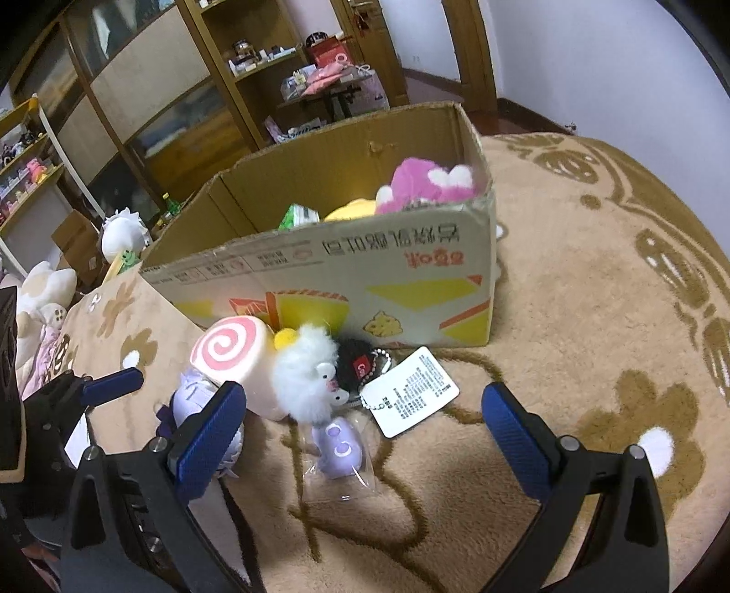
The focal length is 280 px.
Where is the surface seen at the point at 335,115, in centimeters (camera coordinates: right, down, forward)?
(-15.4, -100.8, 127.0)

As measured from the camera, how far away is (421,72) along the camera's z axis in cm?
166.4

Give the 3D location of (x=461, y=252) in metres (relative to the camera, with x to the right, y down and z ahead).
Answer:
(0.039, -0.021, 0.108)

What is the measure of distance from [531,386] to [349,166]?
8.78 inches

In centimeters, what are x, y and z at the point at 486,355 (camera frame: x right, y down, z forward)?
(7.7, 3.3, 16.5)

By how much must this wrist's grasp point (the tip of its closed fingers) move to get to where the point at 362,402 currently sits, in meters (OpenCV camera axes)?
(-0.002, 0.026, 0.039)

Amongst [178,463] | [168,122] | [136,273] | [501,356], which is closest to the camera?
[178,463]

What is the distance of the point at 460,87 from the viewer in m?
1.462

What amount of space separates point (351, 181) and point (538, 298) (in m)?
0.186

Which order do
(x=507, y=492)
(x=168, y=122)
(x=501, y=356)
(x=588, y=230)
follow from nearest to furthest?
(x=507, y=492), (x=501, y=356), (x=588, y=230), (x=168, y=122)

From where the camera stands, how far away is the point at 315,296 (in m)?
0.151

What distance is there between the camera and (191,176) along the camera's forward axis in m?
1.224

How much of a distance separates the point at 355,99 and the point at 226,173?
4.113ft

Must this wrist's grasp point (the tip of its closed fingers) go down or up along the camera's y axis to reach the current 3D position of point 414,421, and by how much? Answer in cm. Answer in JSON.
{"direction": "down", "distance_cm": 3.3}

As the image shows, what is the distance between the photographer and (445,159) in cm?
20.5

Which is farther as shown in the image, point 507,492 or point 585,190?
point 585,190

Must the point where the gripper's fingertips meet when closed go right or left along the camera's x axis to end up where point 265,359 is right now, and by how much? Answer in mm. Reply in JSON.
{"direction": "left", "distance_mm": 58}

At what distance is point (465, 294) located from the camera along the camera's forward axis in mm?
131

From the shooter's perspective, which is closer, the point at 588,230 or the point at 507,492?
the point at 507,492

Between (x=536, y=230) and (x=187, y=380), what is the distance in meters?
0.306

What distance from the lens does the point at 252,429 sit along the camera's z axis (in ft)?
0.610

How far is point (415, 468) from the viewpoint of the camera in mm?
140

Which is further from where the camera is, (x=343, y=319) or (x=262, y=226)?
(x=262, y=226)

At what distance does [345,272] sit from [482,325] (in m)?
0.083

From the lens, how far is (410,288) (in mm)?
133

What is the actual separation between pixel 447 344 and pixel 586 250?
0.484ft

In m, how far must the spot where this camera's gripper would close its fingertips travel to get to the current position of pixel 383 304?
0.041
